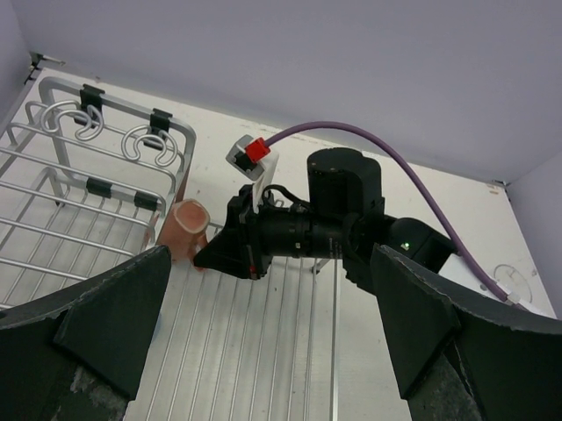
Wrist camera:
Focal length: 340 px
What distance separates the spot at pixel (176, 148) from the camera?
32.5 cm
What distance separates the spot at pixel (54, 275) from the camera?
45.5 cm
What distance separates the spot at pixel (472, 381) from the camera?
7.0 cm
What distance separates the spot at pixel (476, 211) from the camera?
83.6 cm
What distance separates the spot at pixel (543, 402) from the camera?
5.6 cm
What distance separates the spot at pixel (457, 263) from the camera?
31.0 cm
